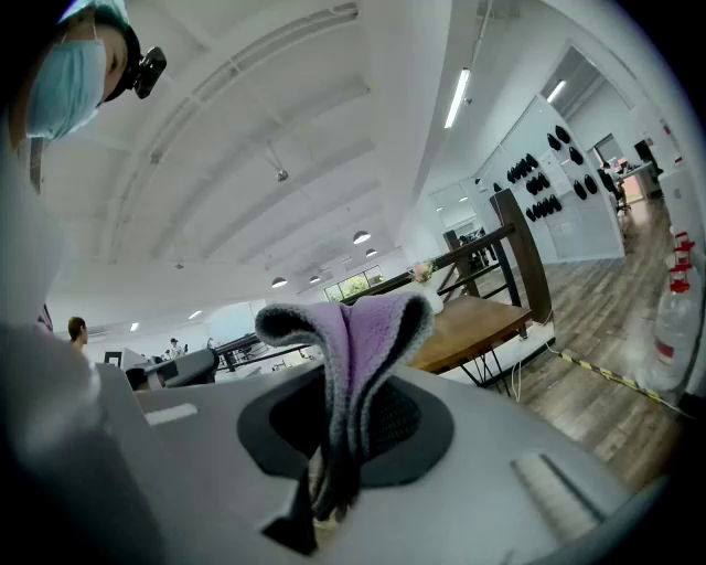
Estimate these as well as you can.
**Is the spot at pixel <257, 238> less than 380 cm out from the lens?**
no

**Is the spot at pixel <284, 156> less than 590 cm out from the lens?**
yes

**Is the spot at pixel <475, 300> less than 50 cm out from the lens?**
no

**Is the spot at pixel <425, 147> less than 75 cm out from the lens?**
no

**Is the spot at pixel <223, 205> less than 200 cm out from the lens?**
no

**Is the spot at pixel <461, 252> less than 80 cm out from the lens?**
no

